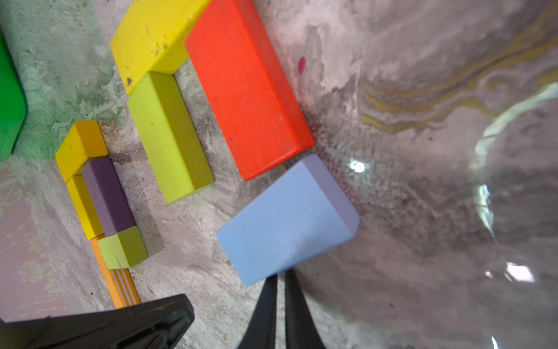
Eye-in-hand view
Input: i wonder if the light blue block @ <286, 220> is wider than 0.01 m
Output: yes
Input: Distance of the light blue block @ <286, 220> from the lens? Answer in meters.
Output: 0.072 m
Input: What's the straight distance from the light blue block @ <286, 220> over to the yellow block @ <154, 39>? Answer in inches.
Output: 3.8 in
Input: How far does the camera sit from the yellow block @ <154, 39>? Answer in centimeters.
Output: 9.0 cm
